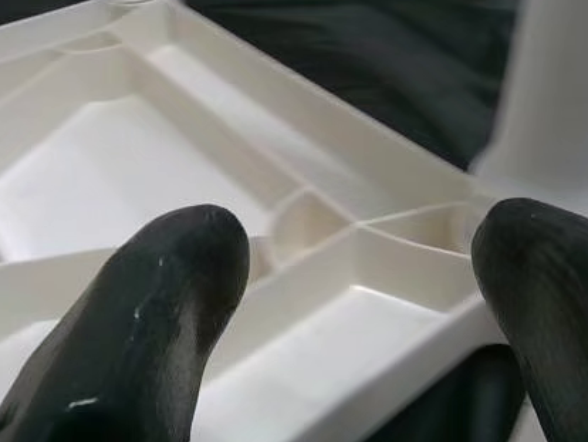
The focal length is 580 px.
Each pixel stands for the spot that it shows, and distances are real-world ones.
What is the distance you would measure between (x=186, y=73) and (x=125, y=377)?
0.300 metres

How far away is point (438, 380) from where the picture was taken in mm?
194

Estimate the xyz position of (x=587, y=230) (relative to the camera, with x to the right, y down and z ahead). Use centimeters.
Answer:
(3.8, 0.1, 7.4)

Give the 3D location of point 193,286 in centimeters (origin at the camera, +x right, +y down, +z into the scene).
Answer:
(-1.4, 0.9, 7.9)

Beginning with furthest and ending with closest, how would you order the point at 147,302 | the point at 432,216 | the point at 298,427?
the point at 432,216 → the point at 298,427 → the point at 147,302

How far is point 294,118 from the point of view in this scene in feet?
0.931

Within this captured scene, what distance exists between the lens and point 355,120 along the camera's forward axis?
9.90 inches

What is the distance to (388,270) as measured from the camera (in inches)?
7.90

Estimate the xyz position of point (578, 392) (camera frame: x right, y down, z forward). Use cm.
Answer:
(3.4, 2.1, 6.9)

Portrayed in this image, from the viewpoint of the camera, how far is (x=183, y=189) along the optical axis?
0.257 meters

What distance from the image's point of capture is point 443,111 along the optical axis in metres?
0.307

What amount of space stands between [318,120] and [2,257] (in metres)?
0.146

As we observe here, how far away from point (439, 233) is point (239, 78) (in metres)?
0.158

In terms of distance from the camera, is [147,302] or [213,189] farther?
[213,189]

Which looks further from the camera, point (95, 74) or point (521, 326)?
point (95, 74)

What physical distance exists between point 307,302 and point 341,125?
0.095 metres

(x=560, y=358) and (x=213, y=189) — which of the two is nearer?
(x=560, y=358)

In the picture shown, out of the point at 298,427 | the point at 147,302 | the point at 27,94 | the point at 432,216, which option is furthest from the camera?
the point at 27,94

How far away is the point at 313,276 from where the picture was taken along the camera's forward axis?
0.196m

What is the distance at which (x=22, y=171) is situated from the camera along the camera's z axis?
276 mm

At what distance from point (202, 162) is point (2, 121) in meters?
0.100

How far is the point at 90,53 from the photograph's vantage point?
0.310m

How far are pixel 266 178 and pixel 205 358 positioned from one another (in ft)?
0.522
